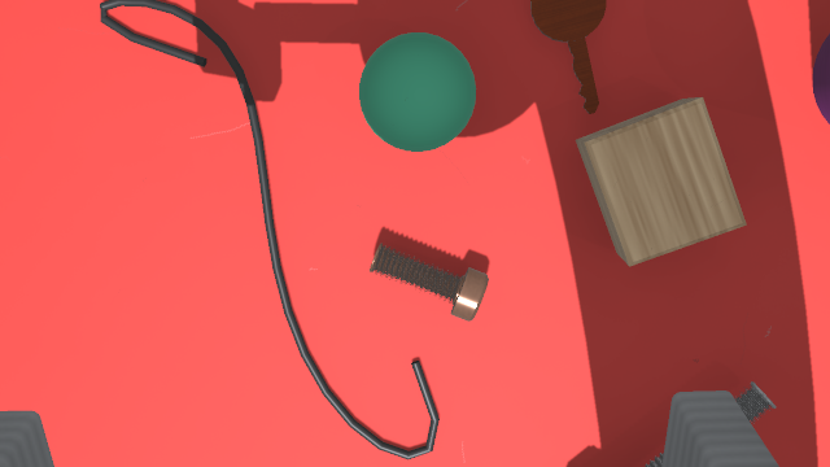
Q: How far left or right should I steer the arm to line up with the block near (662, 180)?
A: That's 9.2 centimetres to the right.
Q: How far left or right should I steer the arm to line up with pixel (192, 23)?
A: That's 6.9 centimetres to the left.
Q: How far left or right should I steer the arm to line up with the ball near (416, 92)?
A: That's 1.3 centimetres to the right.
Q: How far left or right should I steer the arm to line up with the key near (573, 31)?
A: That's 6.8 centimetres to the right.
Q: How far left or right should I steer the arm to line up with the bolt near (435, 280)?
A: That's 1.9 centimetres to the right.
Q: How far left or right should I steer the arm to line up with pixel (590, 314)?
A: That's 7.8 centimetres to the right.
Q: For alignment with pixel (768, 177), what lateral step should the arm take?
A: Probably 13.8 centimetres to the right.
